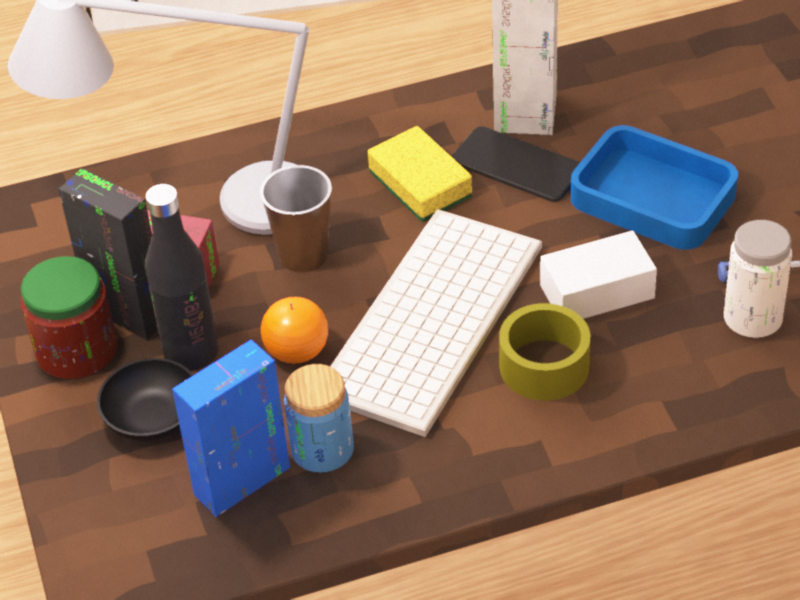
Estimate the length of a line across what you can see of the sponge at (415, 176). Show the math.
Physical span ≈ 7.8 cm
Edge pixels: (396, 197), (442, 150)
Span in pixels = √((442 − 396)² + (197 − 150)²) = 66 px
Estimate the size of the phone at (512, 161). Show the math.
Physical span ≈ 14.3 cm
Edge pixels: (462, 143), (570, 183)
Span in pixels = √((570 − 462)² + (183 − 143)²) = 115 px
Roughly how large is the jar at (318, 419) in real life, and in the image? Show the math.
Physical span ≈ 11.1 cm
Edge pixels: (312, 365), (324, 471)
Span in pixels = √((324 − 312)² + (471 − 365)²) = 107 px
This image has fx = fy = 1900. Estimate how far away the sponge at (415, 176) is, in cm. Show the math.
Depth = focal length × physical span ÷ span in pixels = 1900 × 7.8 ÷ 66 = 224.5 cm
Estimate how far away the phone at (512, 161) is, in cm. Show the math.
Depth = focal length × physical span ÷ span in pixels = 1900 × 14.3 ÷ 115 = 236.3 cm
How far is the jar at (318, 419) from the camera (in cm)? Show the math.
Depth = focal length × physical span ÷ span in pixels = 1900 × 11.1 ÷ 107 = 197.1 cm
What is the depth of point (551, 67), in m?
2.194
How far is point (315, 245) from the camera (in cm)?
210.1
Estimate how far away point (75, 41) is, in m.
1.993
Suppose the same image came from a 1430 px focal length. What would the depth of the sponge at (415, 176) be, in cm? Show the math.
Depth = focal length × physical span ÷ span in pixels = 1430 × 7.8 ÷ 66 = 169.0 cm
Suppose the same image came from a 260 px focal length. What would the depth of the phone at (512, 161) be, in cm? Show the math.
Depth = focal length × physical span ÷ span in pixels = 260 × 14.3 ÷ 115 = 32.3 cm
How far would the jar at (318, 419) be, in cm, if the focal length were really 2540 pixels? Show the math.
Depth = focal length × physical span ÷ span in pixels = 2540 × 11.1 ÷ 107 = 263.5 cm
